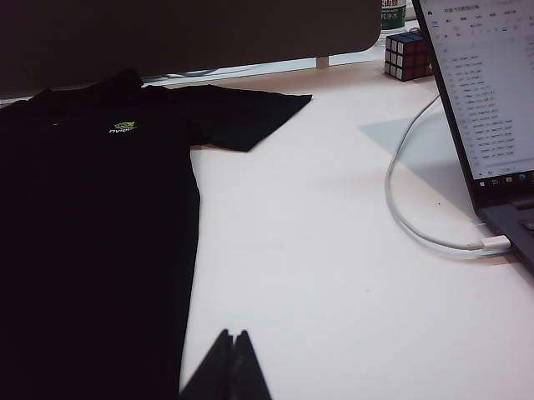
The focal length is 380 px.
(1) In a straight line, how far is the open laptop seen at (492,92) from the fingertips? Reply in plain English.
Solution: The open laptop seen at (492,92) is 298 mm away.
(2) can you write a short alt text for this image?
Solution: a black t-shirt laid out on a white desk beside a laptop.
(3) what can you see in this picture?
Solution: a black t-shirt with a small green and white logo lies on a white table, with a laptop, a white cable and a puzzle cube over on the right.
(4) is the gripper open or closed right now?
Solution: it looks closed, with the two dark fingertips together at the bottom edge.
